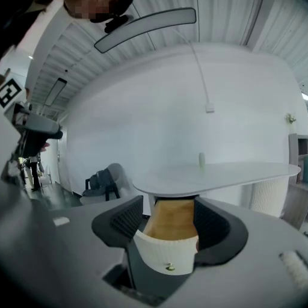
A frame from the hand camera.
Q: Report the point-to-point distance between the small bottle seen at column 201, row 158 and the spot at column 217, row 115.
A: Roughly 19.0 in
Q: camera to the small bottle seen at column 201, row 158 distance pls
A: Roughly 28.4 in
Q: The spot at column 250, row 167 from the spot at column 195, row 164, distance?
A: Roughly 18.5 in
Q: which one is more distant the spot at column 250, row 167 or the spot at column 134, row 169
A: The spot at column 134, row 169
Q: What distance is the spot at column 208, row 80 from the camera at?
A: Roughly 28.7 in
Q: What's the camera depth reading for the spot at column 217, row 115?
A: Roughly 28.6 in
